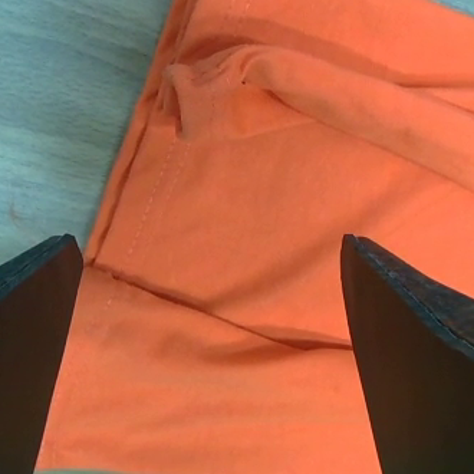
### From the tips of the fingers, how far forward along the approach axis is the orange cloth at (321, 105)?
a) 7.8 centimeters
b) 4.5 centimeters
a

### For alignment with the orange cloth at (321, 105), is a left correction of the hand required?
a) Yes
b) No
b

